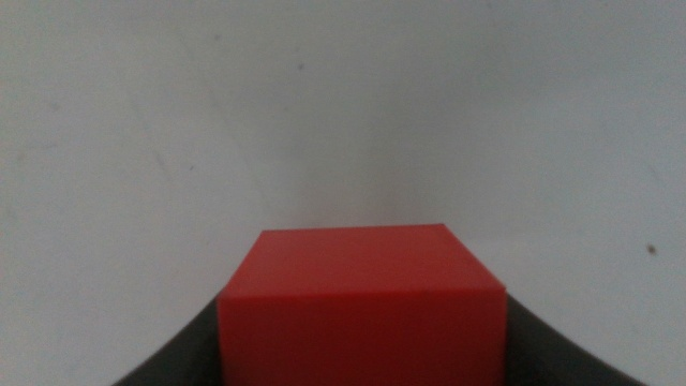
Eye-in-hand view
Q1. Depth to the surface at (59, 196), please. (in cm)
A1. 16.4 cm

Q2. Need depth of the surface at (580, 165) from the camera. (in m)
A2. 0.177 m

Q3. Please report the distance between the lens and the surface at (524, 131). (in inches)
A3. 6.9 in

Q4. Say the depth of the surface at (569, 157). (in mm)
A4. 177 mm

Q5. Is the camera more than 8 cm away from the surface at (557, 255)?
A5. yes

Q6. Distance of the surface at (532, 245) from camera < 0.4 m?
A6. yes

